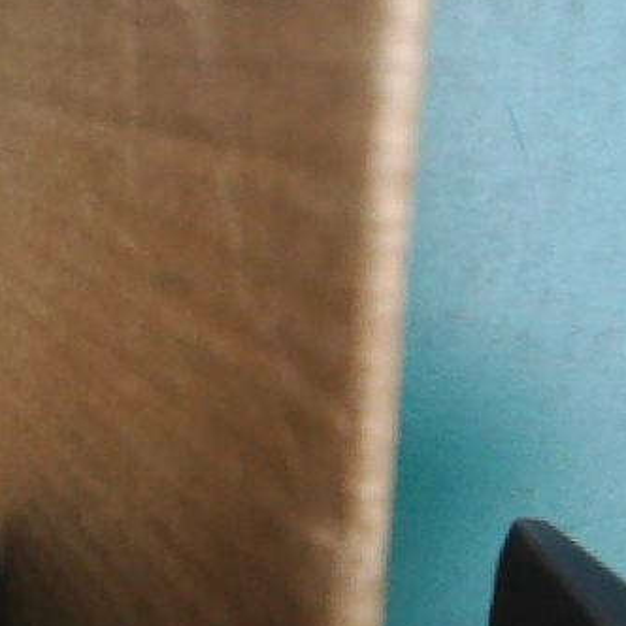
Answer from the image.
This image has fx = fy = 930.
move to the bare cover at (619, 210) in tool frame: right by 0.066 metres, up by 0.036 metres, forward by 0.061 metres
